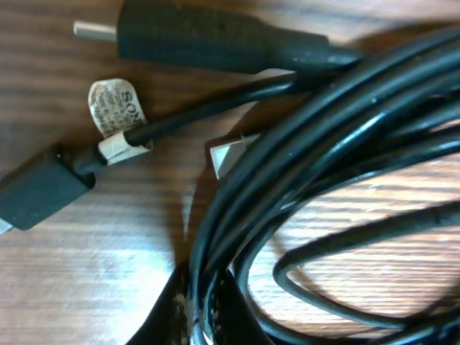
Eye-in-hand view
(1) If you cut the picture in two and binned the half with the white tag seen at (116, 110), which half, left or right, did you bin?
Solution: Left
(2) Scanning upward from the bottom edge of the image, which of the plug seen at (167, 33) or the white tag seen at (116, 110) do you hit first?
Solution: The white tag
